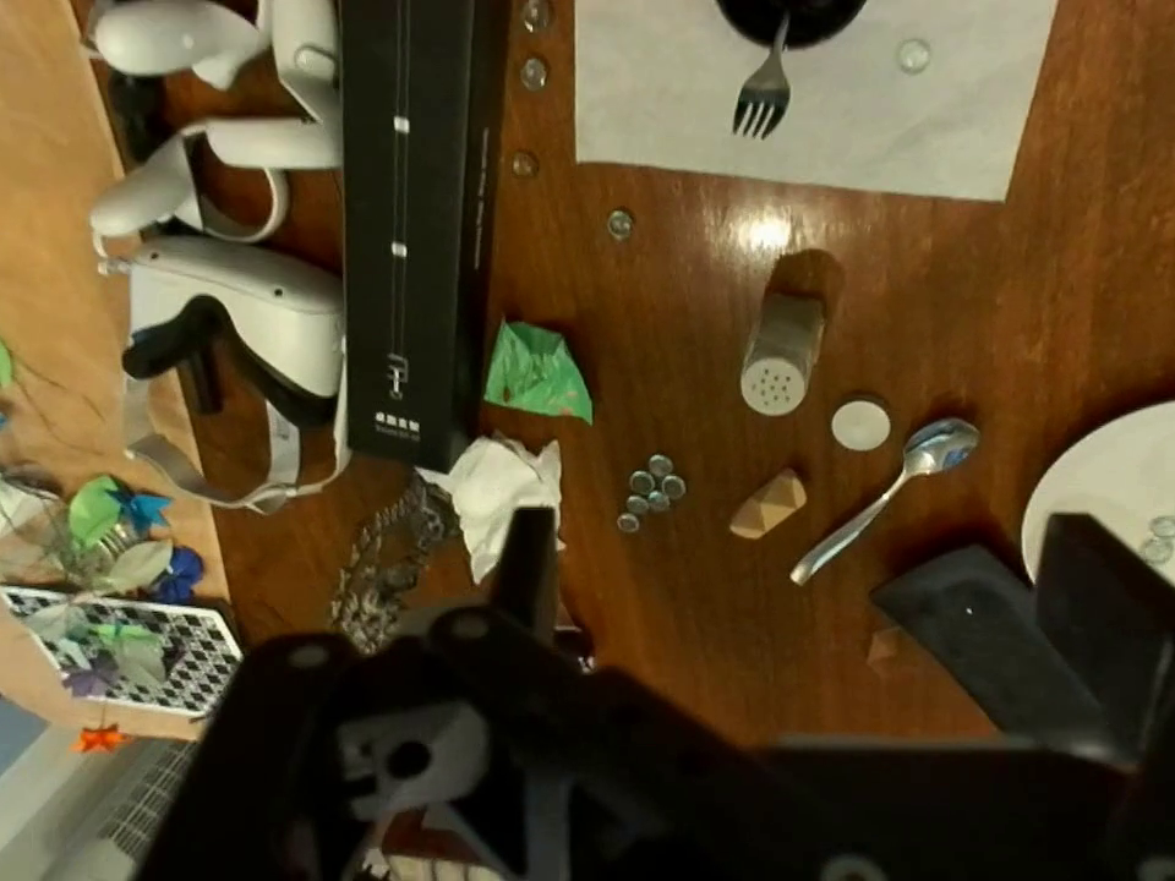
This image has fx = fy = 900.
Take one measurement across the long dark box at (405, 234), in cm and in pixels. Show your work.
Actual size ≈ 9.7 cm
Endpoints: (345, 234), (490, 234)
Apparent size = 490 - 345 = 145 px
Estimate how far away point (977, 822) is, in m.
0.085
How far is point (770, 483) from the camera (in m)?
0.706
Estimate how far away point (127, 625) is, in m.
0.983
